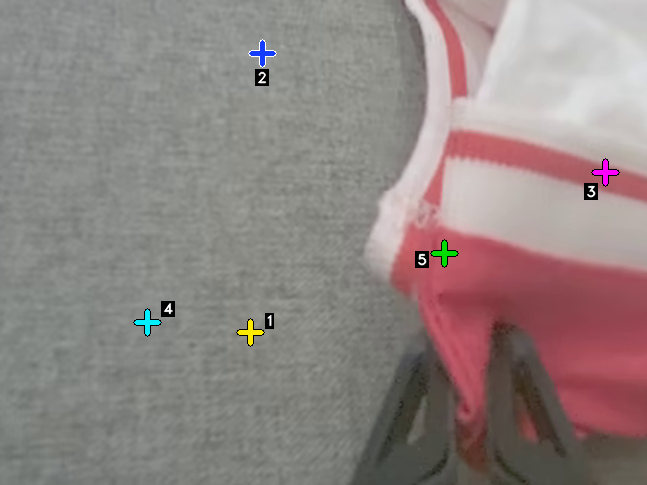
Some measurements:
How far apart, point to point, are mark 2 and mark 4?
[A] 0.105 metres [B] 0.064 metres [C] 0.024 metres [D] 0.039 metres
[B]
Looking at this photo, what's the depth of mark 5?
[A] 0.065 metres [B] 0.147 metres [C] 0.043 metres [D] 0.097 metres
[D]
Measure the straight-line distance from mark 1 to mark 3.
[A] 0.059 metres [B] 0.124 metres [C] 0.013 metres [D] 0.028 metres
[A]
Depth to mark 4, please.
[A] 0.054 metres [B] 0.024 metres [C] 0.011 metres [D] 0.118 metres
[D]
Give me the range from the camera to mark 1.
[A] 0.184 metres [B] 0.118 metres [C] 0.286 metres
[B]
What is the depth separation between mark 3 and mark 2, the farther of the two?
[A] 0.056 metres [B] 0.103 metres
[A]
